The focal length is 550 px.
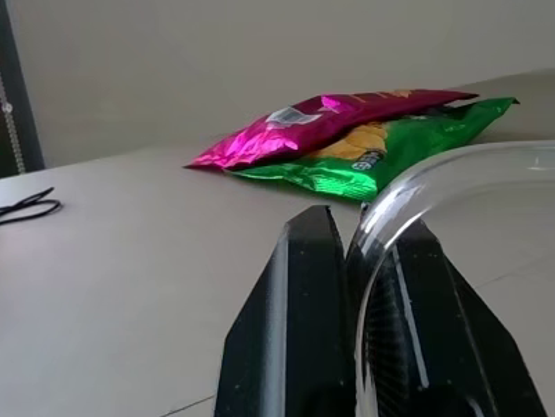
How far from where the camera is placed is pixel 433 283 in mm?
71

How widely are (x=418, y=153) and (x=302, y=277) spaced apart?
1.031 ft

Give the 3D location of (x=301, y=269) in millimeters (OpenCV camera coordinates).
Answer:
(3, 8, 72)

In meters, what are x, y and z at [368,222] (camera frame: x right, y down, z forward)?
(0.014, 0.002, 0.085)

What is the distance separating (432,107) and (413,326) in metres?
0.397

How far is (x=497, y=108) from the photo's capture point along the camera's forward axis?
0.414m

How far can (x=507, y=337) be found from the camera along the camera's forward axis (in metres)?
0.068

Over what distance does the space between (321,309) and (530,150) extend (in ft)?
0.142

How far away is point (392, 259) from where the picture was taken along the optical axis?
0.251 feet

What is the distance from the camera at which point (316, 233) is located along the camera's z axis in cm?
7.9

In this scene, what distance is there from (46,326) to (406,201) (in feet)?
0.663

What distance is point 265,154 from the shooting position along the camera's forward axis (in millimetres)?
396

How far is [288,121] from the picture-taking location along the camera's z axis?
406 mm

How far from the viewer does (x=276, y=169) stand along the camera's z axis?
395 mm

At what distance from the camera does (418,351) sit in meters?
0.063

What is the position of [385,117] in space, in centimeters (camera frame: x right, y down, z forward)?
(8.1, -6.9, 41.1)
